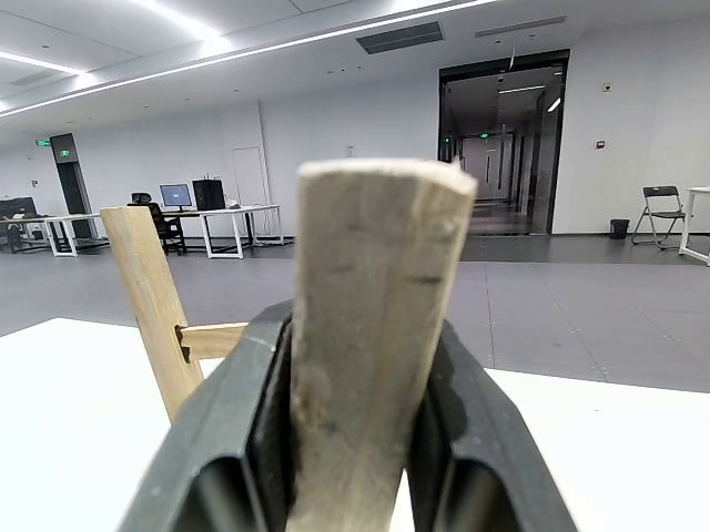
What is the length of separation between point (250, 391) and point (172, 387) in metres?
0.252

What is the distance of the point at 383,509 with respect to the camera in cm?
7.2

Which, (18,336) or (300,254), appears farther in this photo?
(18,336)

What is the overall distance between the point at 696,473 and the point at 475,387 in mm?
358

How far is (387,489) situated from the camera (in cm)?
7.0

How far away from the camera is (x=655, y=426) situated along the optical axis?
322 millimetres

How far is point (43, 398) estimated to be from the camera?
43.6cm

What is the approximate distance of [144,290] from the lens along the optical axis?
0.773 ft

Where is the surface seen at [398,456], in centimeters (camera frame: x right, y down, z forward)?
(0.9, 3.4, 6.7)

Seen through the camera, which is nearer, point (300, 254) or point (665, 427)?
point (300, 254)

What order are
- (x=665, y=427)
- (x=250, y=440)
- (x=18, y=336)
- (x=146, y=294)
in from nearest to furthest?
(x=250, y=440) < (x=146, y=294) < (x=665, y=427) < (x=18, y=336)

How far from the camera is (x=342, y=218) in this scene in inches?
2.20

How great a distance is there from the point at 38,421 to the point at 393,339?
52.3 centimetres

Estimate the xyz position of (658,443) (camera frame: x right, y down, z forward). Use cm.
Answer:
(27.6, 14.4, 30.1)

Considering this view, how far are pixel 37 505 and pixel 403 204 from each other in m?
0.409

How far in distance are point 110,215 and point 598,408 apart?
466mm

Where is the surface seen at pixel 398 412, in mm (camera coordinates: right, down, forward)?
(9, 24, 64)

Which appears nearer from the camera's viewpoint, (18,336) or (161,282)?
(161,282)

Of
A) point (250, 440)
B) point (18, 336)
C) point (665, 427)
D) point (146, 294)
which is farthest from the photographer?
point (18, 336)

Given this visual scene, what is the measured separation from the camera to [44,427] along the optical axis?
380mm

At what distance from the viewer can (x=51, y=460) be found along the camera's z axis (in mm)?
329

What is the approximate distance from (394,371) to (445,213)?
29mm

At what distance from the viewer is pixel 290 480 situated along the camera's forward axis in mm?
68
